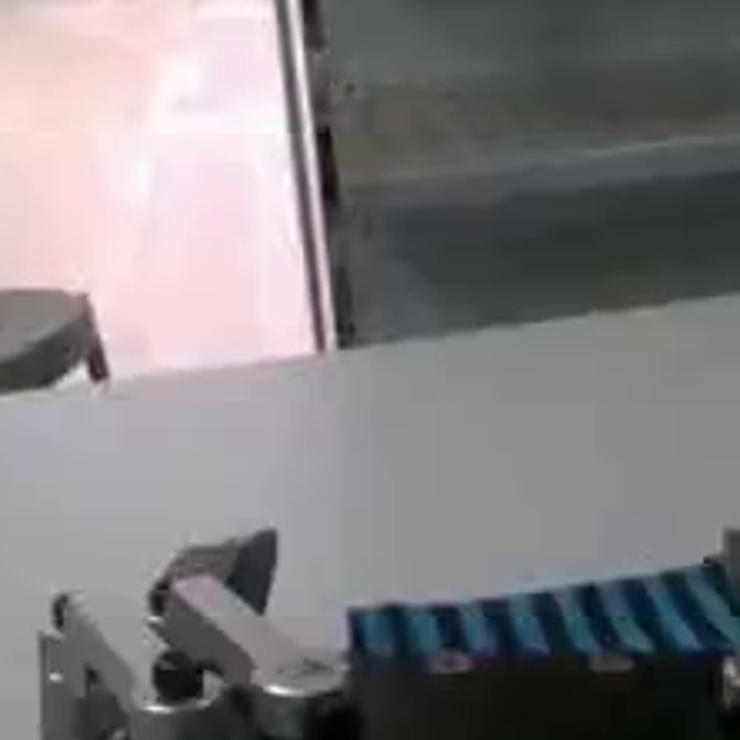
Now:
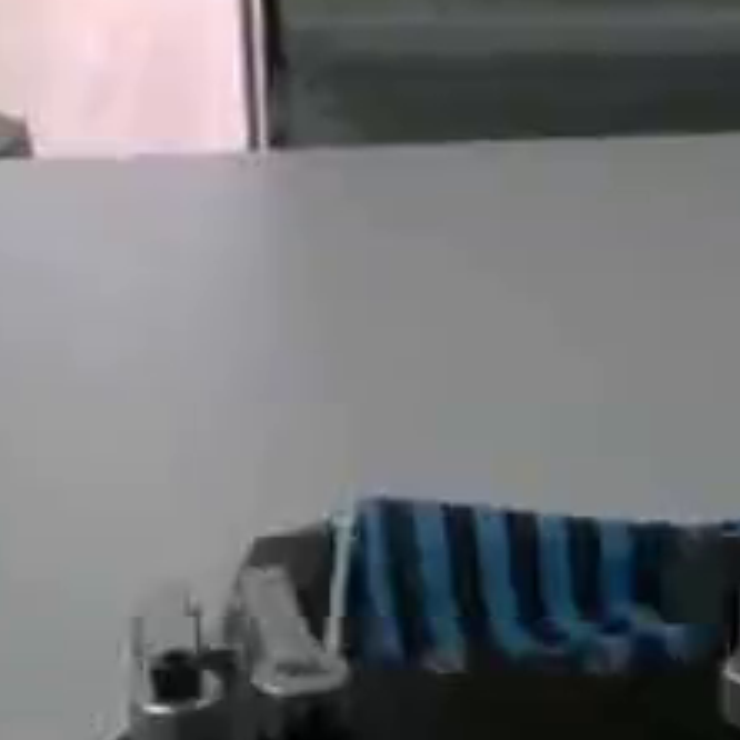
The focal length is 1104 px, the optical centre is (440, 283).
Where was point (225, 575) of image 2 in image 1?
out of view
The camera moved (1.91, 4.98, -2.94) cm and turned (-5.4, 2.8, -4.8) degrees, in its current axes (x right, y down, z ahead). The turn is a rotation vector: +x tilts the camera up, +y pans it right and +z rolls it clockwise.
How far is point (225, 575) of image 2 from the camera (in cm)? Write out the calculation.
In image 1: out of view, so can't triangulate
Estimated depth ≈ 31.3 cm
